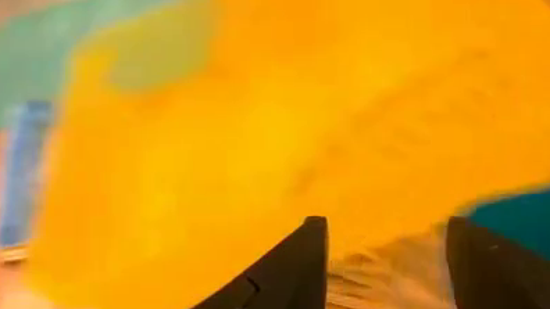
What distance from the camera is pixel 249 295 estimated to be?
6.7 centimetres

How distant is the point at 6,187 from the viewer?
31.0 cm

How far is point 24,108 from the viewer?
0.344m

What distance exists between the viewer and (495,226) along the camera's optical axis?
0.491 feet

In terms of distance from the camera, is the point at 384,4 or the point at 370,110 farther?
the point at 384,4

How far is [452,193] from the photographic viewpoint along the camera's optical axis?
8.69 inches

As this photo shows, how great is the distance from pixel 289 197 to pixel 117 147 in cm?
12.6

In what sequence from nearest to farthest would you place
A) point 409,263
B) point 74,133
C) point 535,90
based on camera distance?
point 409,263 → point 535,90 → point 74,133

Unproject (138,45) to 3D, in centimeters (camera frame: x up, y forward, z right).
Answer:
(7.4, 32.1, -9.0)

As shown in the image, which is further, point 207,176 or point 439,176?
point 207,176

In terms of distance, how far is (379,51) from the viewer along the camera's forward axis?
1.012 ft

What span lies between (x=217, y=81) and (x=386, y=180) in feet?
0.527

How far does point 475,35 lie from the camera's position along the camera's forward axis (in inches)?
11.22

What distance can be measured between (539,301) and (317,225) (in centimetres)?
4.8

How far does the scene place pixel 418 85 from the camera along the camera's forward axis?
27.8 centimetres

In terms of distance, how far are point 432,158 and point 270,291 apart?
196 mm

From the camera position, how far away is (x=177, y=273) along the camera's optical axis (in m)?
0.207

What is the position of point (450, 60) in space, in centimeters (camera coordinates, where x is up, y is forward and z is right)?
(6.2, 28.1, 11.5)

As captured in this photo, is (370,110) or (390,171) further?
(370,110)

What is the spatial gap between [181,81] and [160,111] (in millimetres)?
27

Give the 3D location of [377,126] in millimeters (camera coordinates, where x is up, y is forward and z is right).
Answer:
(17, 270, 63)

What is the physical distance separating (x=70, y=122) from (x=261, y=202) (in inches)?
4.55

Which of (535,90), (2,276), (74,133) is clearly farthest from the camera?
(2,276)
